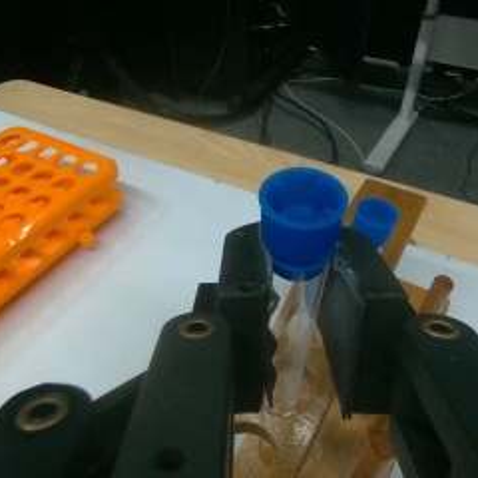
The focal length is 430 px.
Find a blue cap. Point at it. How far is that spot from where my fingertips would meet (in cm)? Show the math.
Where the fingertips would meet: at (284, 263), depth ≈ 11.2 cm
Blue cap: at (301, 194), depth ≈ 7.5 cm
Forward = object depth − fingertip depth = 7.5 − 11.2 = -3.7 cm
Right of the fingertips ≈ 0.0 cm
Down from the fingertips ≈ -1.4 cm
Distance = √(forward² + right² + down²) = √((-3.7)² + 0.0² + (-1.4)²) = 4.0 cm
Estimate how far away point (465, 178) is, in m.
1.416
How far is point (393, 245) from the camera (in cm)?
20.9
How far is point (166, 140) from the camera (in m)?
0.476
